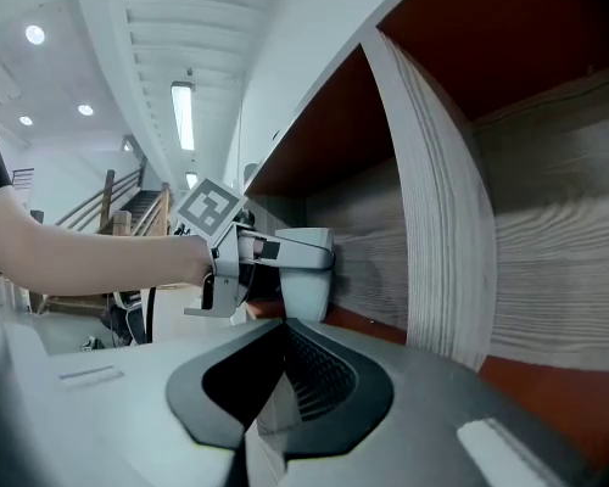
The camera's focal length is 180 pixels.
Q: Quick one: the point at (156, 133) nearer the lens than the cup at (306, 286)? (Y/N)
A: N
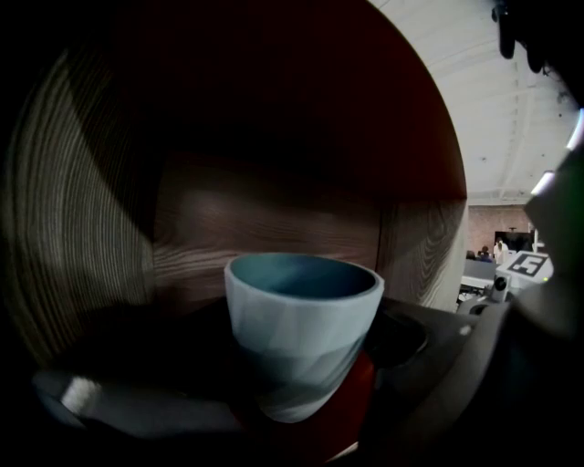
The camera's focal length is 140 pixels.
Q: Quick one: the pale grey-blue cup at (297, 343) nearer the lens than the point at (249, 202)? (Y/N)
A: Y
